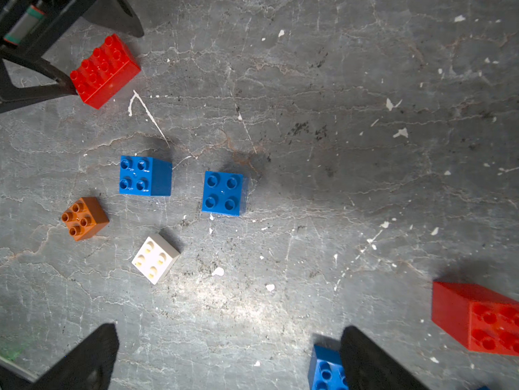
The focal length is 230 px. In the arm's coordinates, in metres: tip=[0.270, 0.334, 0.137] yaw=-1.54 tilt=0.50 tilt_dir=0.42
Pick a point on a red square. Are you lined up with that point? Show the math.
Red square: pixel (482, 318)
Where the gripper would land: (260, 262)
Gap right in the image ≈ 0.149 m
Gap up in the image ≈ -0.018 m
Image right, in the arm's axes = (cos(yaw), sin(yaw)) = (cos(-1.54), sin(-1.54)) = (0.031, -1.000)
Image up, in the arm's axes = (-sin(yaw), cos(yaw)) = (1.000, 0.031)
Move = gap right * image right + gap up * image up = 0.149 * (0.031, -1.000) + (-0.018) * (1.000, 0.031) = (-0.013, -0.150) m
Goal = tip + move = (0.270, 0.334) + (-0.013, -0.150) = (0.257, 0.184) m
Distance to move = sqrt((-0.013)^2 + (-0.150)^2) = 0.151 m
Lined up (within 0.02 m)? 0.151 >= 0.02, so no
